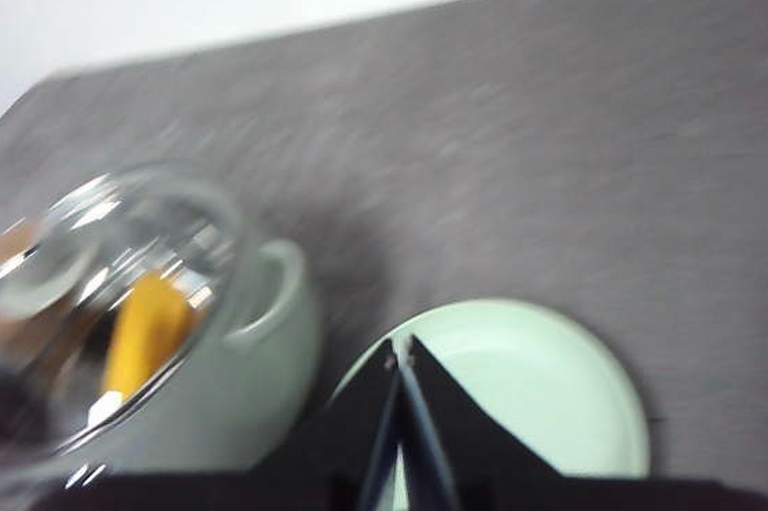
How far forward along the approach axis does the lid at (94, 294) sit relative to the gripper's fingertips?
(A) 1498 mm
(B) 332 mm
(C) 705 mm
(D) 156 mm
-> B
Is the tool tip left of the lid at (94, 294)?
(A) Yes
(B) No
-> B
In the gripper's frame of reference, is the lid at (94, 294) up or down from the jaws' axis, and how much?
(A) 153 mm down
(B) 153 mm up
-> A
